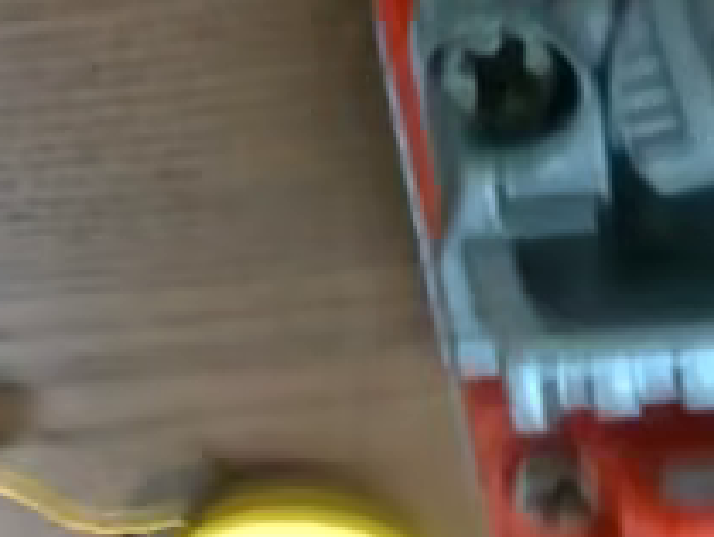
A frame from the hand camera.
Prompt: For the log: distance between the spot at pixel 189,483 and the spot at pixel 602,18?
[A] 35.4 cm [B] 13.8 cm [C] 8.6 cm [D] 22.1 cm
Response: [B]

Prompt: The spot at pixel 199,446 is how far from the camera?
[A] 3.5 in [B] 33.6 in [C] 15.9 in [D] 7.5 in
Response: [D]

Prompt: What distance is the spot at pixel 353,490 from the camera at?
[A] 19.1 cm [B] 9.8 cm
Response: [A]

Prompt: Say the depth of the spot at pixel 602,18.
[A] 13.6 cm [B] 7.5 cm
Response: [B]

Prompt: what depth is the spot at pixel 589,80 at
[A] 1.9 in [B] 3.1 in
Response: [B]

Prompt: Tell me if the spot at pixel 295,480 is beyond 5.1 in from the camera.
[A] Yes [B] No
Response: [A]

